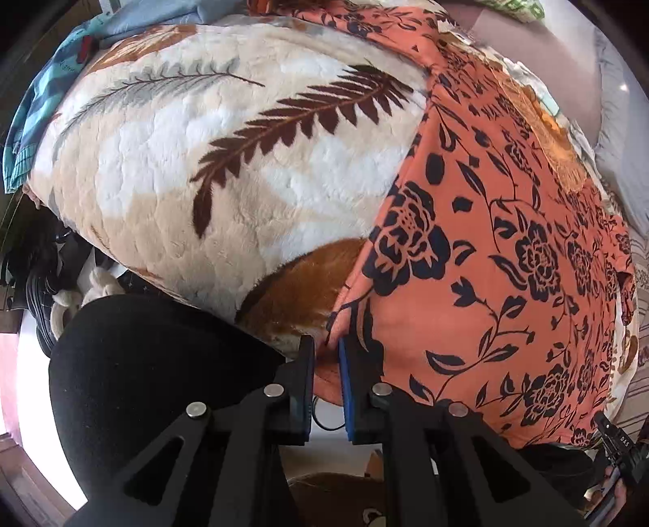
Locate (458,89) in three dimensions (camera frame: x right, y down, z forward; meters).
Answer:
(0.143, -0.201, 0.178)

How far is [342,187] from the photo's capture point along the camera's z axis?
5.66 inches

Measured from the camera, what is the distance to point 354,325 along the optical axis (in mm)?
133

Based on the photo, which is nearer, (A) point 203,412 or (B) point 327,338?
(A) point 203,412

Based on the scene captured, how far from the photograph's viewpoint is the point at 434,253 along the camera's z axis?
0.140 metres

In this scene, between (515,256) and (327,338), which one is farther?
(515,256)

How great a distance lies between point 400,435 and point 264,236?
117 millimetres

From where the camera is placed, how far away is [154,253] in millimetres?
136

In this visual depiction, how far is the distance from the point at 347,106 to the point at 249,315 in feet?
0.541

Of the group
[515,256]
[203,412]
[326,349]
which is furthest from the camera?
[515,256]

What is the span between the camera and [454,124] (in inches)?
6.26

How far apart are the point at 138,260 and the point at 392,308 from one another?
0.565 ft

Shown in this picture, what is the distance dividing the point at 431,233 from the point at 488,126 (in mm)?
154

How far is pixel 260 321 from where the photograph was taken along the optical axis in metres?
0.143

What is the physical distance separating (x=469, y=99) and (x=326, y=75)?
15.6 cm

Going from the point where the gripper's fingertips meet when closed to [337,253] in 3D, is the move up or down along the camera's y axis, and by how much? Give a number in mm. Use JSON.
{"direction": "up", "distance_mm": 49}

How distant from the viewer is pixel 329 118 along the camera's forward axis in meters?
0.150

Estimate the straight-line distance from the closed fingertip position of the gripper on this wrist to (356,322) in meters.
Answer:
0.021

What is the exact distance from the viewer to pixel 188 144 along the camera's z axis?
0.131 meters

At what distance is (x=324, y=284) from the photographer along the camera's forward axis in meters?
0.139

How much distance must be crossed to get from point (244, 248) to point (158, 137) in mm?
114

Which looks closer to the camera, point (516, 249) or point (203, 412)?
point (203, 412)

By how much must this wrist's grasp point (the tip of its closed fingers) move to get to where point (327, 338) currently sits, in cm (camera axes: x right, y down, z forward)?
(0.2, -0.3, 0.0)

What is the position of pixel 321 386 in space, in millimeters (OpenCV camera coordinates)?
(-1, 59, 128)

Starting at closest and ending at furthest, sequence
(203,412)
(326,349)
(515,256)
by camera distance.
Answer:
(203,412), (326,349), (515,256)

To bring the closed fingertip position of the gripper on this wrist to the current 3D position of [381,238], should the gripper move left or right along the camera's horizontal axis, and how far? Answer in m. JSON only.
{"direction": "right", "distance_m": 0.032}

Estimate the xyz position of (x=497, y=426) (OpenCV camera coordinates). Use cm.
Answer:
(14.9, 12.7, 14.6)
